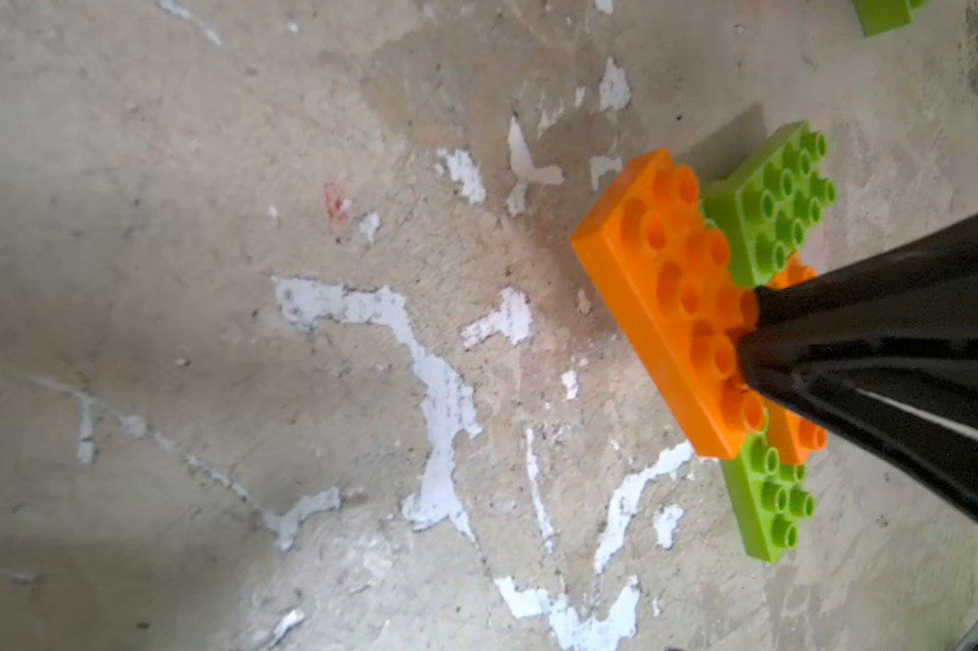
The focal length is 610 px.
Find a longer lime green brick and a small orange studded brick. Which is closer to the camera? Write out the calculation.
Longer lime green brick: at (775, 198), depth ≈ 18.7 cm
Small orange studded brick: at (653, 258), depth ≈ 13.1 cm
Comparison: 13.1 < 18.7
Closer: small orange studded brick
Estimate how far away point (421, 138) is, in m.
0.14
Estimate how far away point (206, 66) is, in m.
0.11
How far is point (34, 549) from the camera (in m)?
0.09
